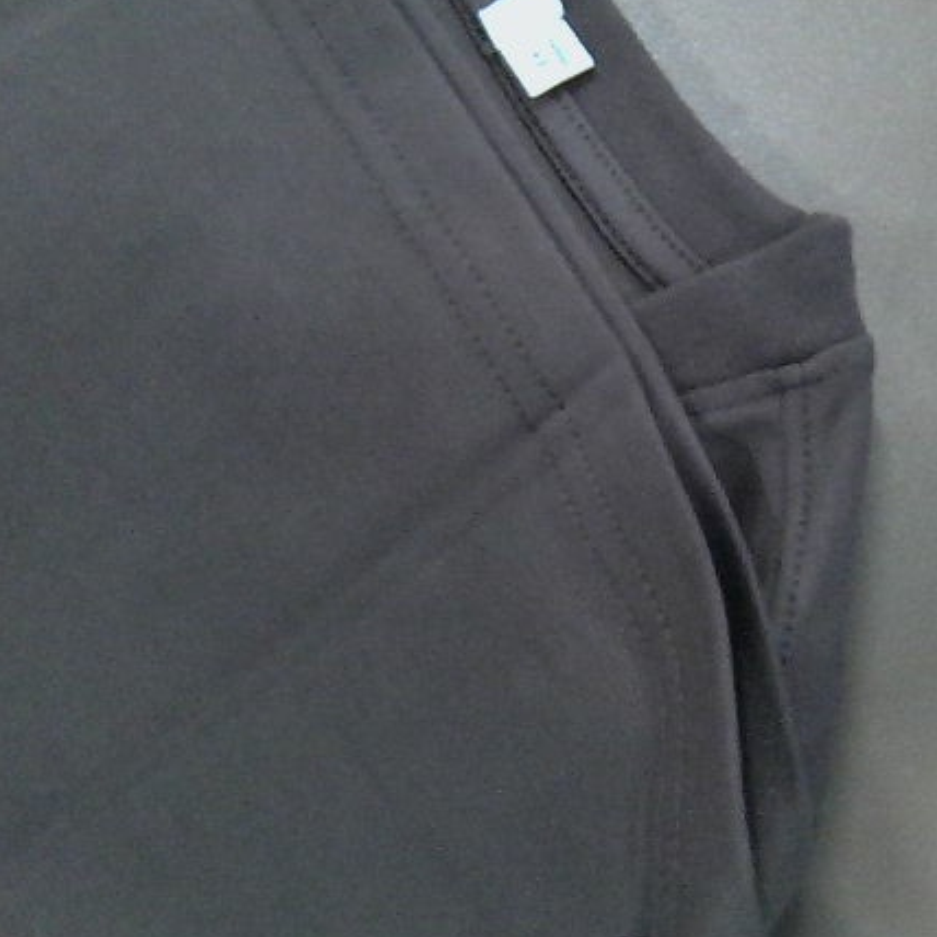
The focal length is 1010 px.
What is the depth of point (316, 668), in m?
0.169
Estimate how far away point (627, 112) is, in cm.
17.1
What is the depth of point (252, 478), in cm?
17.1
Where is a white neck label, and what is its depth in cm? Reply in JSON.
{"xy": [537, 36], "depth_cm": 17.2}
